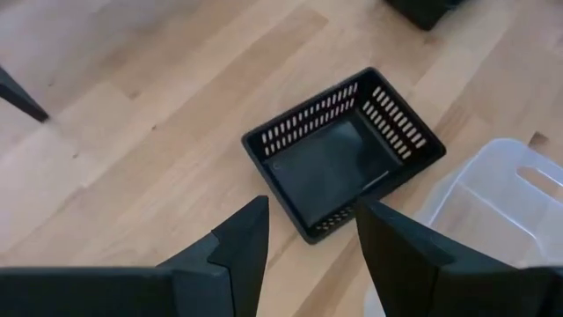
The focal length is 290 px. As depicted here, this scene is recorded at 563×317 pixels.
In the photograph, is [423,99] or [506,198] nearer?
[506,198]

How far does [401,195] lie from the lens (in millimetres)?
300

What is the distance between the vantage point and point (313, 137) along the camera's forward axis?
1.043ft

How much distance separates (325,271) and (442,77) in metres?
0.282

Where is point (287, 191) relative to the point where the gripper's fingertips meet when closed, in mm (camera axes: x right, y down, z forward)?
(-7, 12, 185)

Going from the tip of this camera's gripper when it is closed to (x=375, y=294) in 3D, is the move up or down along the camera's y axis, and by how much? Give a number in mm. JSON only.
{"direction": "down", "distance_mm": 105}

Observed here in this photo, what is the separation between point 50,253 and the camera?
0.260 meters

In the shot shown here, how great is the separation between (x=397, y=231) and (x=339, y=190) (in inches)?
8.89

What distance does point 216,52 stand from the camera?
0.356m

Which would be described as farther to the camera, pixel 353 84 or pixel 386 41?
pixel 386 41

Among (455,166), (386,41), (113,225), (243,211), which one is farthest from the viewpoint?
(386,41)

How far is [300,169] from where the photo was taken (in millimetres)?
304

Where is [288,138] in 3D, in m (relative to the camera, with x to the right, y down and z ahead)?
(0.004, -0.024, 0.301)

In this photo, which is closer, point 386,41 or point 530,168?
point 530,168

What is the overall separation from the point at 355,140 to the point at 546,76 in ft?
0.917

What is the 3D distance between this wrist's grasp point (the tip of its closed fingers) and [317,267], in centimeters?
18.1

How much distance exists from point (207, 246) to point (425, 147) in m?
0.260

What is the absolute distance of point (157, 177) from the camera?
0.959ft

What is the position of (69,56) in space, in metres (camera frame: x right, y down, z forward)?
(-0.259, -0.126, 0.340)

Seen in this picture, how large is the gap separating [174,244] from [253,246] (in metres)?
0.216

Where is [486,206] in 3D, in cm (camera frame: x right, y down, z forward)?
(21.7, 4.8, 30.1)

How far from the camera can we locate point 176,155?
302mm

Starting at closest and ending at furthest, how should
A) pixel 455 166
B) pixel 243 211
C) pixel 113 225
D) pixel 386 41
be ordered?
pixel 243 211 < pixel 113 225 < pixel 455 166 < pixel 386 41

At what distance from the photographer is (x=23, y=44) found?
34.2cm

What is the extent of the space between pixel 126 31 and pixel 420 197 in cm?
40.6

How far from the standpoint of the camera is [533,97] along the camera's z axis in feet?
1.167

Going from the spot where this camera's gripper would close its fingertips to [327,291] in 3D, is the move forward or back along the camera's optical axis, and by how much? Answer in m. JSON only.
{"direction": "forward", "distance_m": 0.153}
